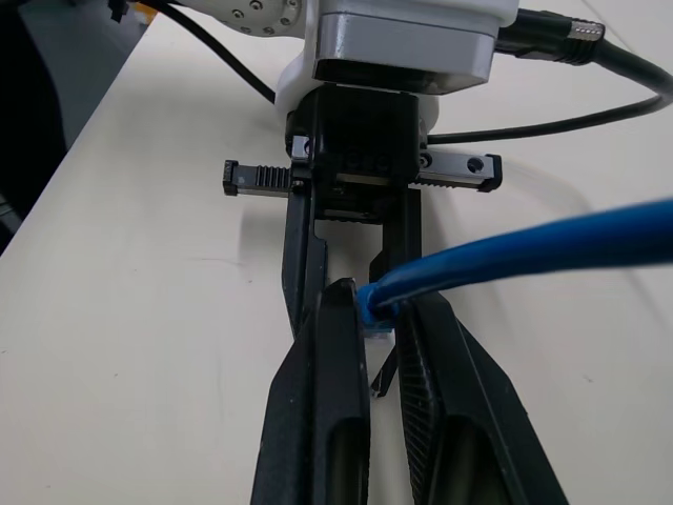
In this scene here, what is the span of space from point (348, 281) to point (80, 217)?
0.15 metres

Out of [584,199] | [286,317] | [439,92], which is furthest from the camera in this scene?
[584,199]

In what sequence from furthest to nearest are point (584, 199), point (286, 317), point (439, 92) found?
point (584, 199)
point (286, 317)
point (439, 92)

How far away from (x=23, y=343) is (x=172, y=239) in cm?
6.5

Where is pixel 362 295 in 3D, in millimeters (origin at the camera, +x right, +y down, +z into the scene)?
(6, 9, 86)

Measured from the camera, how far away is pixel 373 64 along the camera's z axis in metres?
0.09

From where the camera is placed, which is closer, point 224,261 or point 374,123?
point 374,123

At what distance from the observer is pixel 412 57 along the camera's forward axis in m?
0.09

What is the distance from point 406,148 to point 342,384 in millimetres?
85

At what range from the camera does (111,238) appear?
0.583 feet

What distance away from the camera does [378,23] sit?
87mm

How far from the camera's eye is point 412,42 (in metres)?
0.09

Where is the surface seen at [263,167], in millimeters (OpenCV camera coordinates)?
(-25, -31, 154)

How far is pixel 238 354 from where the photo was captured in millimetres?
150

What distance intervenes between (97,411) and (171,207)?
0.09 m

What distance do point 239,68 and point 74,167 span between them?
0.10 m

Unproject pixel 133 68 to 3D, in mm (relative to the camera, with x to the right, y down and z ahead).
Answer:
(-120, -112, 250)

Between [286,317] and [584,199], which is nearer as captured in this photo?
[286,317]

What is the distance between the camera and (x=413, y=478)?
0.07m

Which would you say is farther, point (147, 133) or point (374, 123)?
point (147, 133)

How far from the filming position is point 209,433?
135 mm

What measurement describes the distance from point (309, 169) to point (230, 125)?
0.11 metres

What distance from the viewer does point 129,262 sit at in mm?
171
